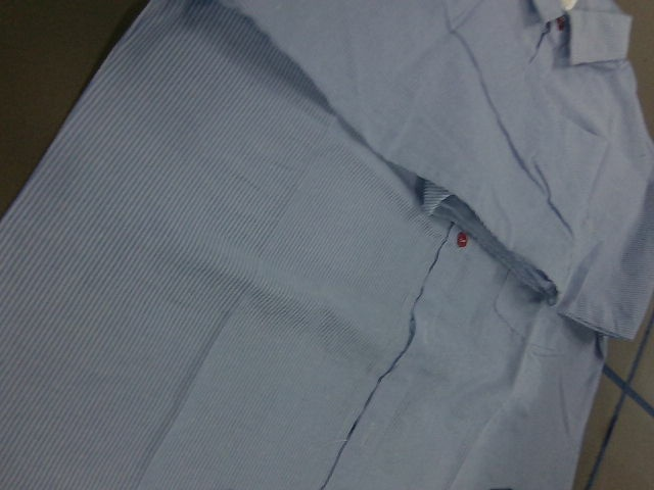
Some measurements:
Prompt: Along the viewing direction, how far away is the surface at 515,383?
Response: Roughly 0.449 m from the viewpoint.

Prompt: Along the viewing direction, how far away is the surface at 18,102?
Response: Roughly 0.233 m from the viewpoint.

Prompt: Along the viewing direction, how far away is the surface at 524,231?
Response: Roughly 0.428 m from the viewpoint.

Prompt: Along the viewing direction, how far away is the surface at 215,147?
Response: Roughly 0.284 m from the viewpoint.

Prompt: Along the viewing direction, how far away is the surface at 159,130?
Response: Roughly 0.267 m from the viewpoint.

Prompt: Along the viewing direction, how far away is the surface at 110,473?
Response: Roughly 0.270 m from the viewpoint.

